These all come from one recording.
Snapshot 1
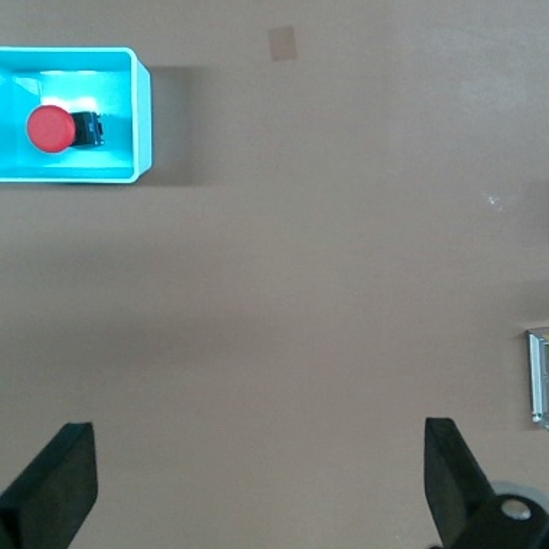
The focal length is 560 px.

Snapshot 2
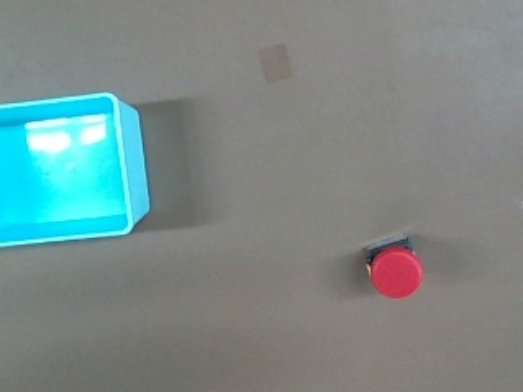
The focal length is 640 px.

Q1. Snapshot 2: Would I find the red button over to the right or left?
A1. right

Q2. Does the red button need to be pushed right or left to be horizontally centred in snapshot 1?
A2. right

